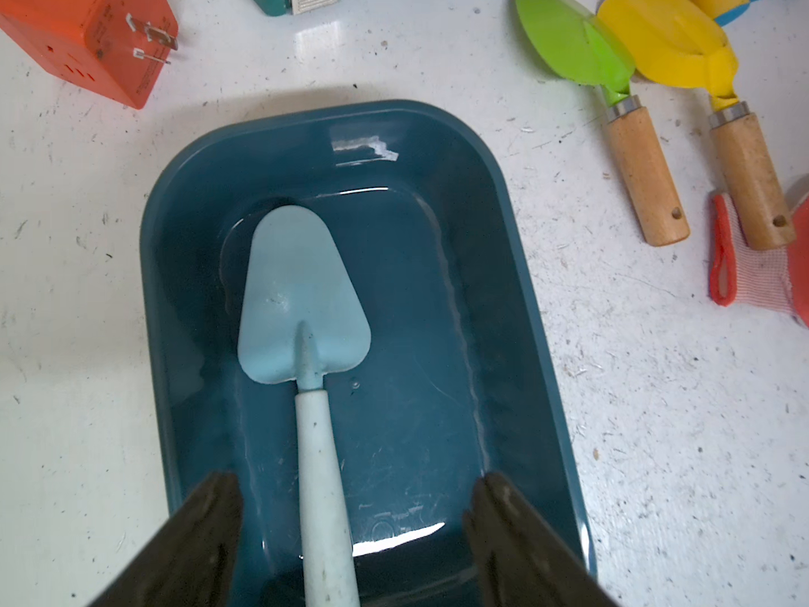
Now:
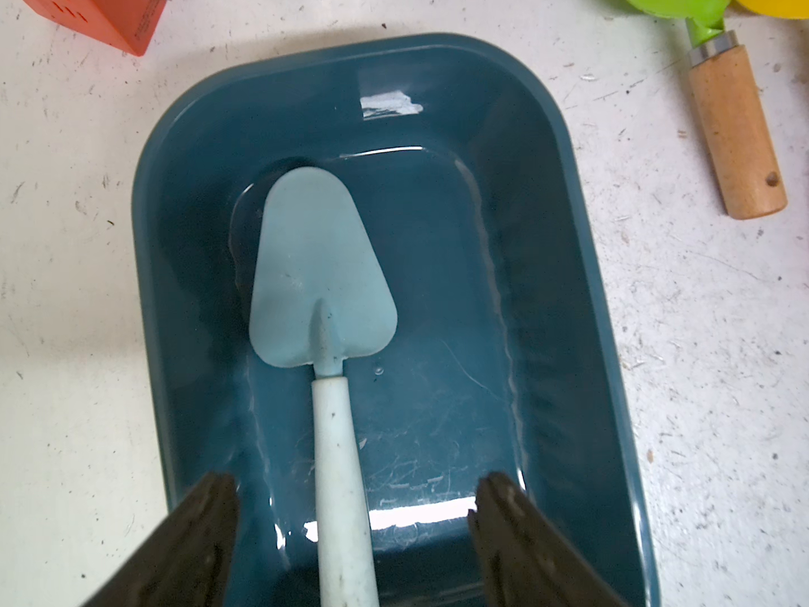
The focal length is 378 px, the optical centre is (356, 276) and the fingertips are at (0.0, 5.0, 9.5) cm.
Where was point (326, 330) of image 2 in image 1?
[308, 348]
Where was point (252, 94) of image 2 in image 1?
[243, 146]
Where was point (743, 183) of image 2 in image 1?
[655, 216]
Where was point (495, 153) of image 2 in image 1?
[450, 193]
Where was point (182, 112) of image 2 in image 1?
[184, 162]
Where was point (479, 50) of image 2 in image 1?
[430, 113]
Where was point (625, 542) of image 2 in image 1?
[570, 532]
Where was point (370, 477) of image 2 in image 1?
[349, 483]
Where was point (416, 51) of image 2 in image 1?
[380, 113]
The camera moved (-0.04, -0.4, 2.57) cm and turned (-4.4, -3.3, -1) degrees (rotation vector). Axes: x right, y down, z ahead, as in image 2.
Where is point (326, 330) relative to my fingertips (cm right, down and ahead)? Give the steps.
Match in image 1: (308, 348)
Lens distortion: small, but non-square pixels can throw off triangulation
Estimated depth ≈ 18.8 cm
Right of the camera ≈ -1.5 cm
Down from the camera ≈ 2.5 cm
From the fingertips = (right, down, depth) - fingertips = (-1.5, 2.5, 18.8) - (0.0, 5.0, 9.5) = (-1.5, -2.5, 9.3) cm
If I closed now, would that point be between the fingertips? no
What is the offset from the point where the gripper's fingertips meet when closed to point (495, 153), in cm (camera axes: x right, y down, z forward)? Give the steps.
Match in image 1: (450, 193)
Lens distortion: small
Without the rotation = (450, 193) rotated by (4.4, 3.3, 1) degrees = (477, 162)
Parallax in x = 477 - 495 = -18 px
Pixels from centre = 477 - 356 = 121 px
Depth = (focal length × move right - pixels from centre × move ahead) / parallax = (378 × (-0.04) - 121 × 2.57) / (-18) = (-15.12 - 310.97) / (-18) = -326.09 / (-18) = 18.1 cm
Right of the camera ≈ 6.7 cm
Down from the camera ≈ -5.5 cm
From the fingertips = (right, down, depth) - fingertips = (6.7, -5.5, 18.1) - (0.0, 5.0, 9.5) = (6.7, -10.5, 8.6) cm
If I closed now, would that point be between the fingertips? no
